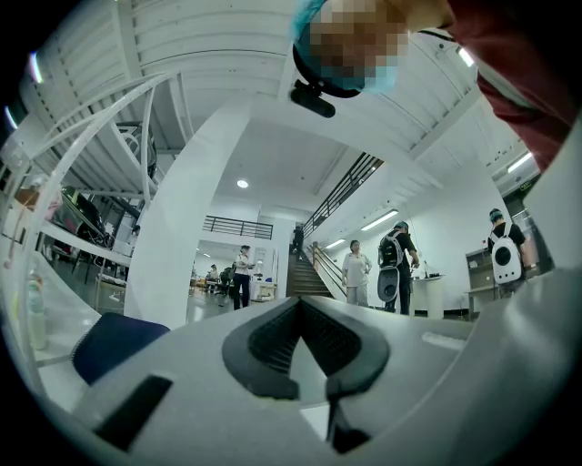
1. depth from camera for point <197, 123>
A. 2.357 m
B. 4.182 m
A. 2.357 m
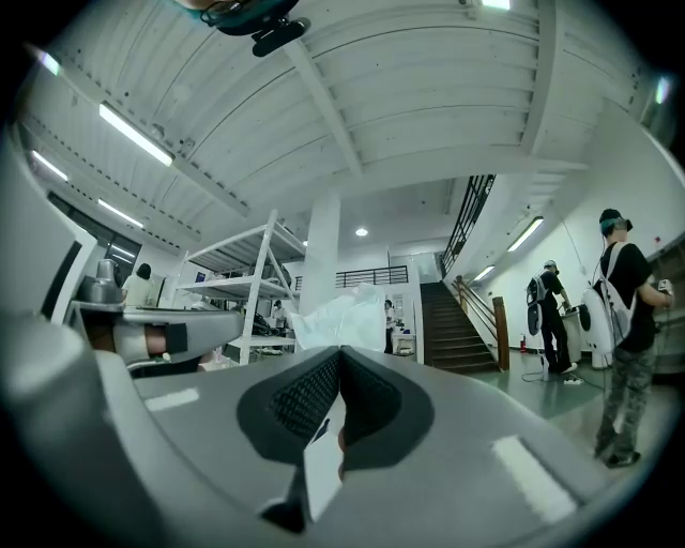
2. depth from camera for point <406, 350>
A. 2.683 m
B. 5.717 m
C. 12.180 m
A. 2.683 m
